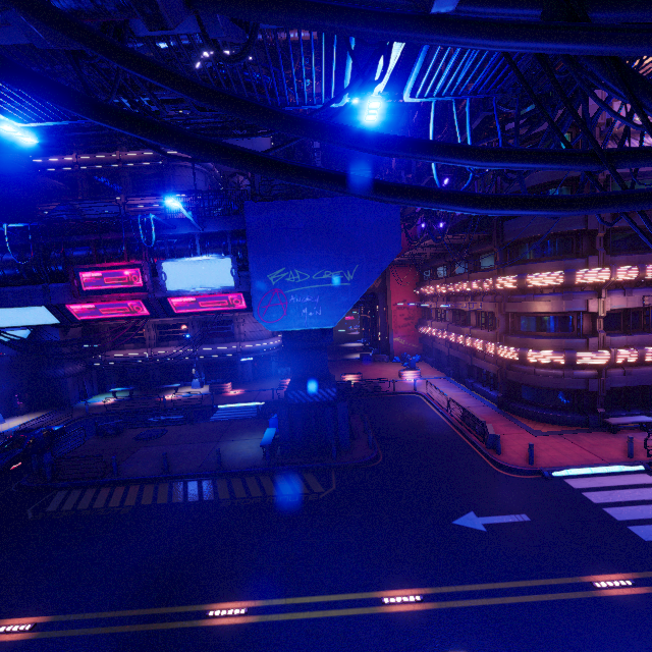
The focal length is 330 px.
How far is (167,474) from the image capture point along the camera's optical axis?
17.4m

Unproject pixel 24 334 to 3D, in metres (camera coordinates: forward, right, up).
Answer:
(31.47, -29.06, -0.84)

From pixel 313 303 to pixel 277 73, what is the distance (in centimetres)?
1587

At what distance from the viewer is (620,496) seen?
13.4 m

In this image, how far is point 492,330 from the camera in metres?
25.1

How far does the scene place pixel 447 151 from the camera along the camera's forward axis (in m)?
2.34

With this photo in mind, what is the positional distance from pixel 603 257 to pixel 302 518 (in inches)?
834

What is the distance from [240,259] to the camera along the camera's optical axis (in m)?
16.0

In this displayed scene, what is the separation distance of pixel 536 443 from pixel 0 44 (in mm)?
23265

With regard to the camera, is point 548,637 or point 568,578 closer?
point 548,637

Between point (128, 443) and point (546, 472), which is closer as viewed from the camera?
point (546, 472)

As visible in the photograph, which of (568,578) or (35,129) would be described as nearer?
(568,578)

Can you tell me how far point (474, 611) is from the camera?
905 cm

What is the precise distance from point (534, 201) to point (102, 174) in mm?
48143

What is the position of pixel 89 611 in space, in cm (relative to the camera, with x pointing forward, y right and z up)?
(984, -715, -863)

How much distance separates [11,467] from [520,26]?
27.7 m

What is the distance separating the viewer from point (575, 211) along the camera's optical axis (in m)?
2.24

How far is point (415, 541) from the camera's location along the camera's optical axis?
38.6 ft

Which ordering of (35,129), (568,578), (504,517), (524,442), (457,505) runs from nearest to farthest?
1. (568,578)
2. (504,517)
3. (457,505)
4. (524,442)
5. (35,129)

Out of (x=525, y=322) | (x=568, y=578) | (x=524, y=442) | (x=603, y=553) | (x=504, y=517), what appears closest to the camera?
(x=568, y=578)

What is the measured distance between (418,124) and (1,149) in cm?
3611

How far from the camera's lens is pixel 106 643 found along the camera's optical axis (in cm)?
886

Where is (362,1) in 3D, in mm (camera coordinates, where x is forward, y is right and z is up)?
(2156, 239, 2146)
